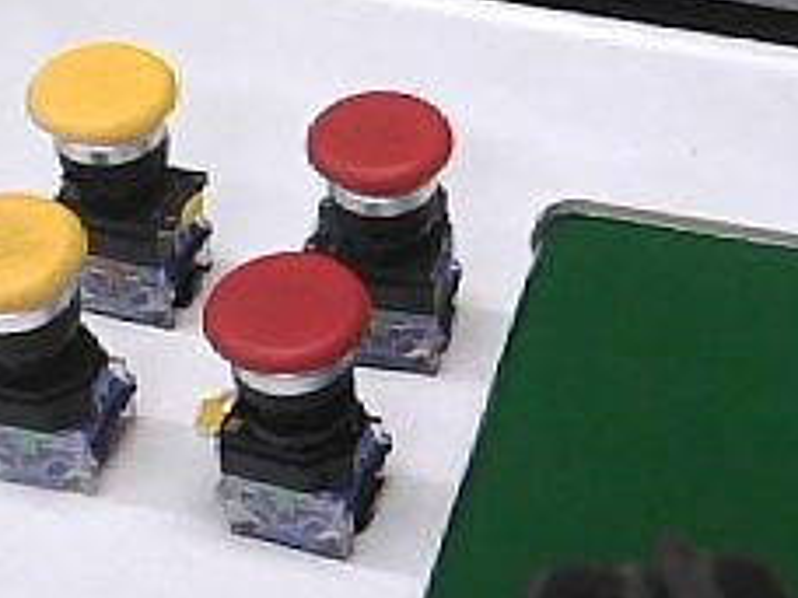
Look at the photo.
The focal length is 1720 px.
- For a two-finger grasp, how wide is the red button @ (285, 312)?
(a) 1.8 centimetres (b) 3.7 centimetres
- (b)
